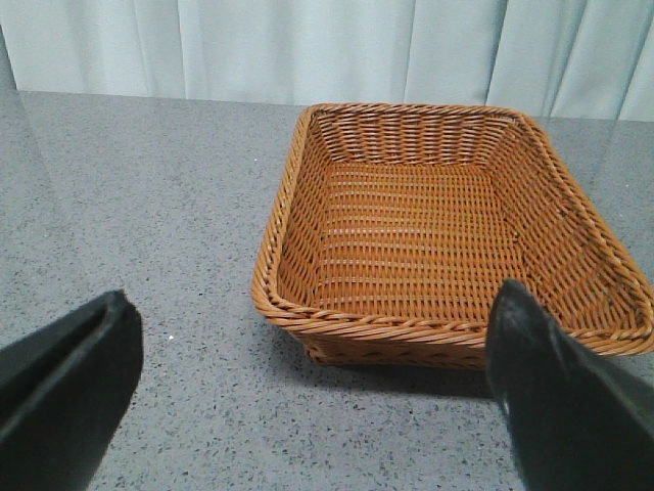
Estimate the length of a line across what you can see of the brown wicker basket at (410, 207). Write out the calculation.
True span ~ 24.2 cm
Edges: (266, 232), (616, 240)
Span in the image = sqrt((616 - 266)**2 + (240 - 232)**2) = 350 px
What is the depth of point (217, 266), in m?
0.419
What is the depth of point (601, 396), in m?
0.072
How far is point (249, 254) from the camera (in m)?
0.433
